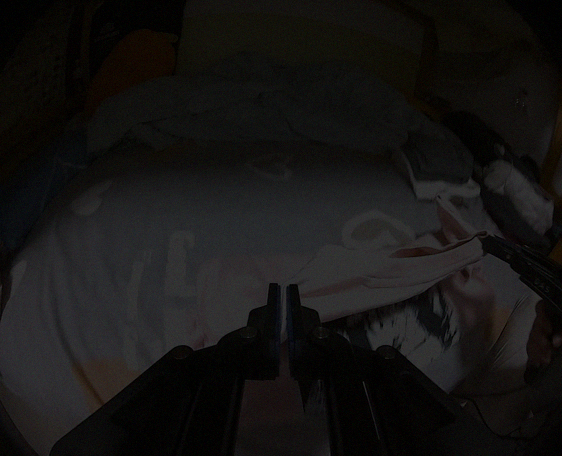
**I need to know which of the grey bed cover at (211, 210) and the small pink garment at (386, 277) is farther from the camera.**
the grey bed cover

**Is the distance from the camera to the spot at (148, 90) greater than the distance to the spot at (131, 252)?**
yes

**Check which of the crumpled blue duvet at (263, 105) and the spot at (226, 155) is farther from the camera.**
the crumpled blue duvet at (263, 105)

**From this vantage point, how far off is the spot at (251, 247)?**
roughly 0.272 m

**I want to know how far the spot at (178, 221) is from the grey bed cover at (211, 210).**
roughly 0.054 m

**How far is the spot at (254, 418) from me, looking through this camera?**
roughly 0.130 m

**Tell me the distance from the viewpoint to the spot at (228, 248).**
roughly 0.266 m

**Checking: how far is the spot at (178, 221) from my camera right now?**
roughly 0.295 m

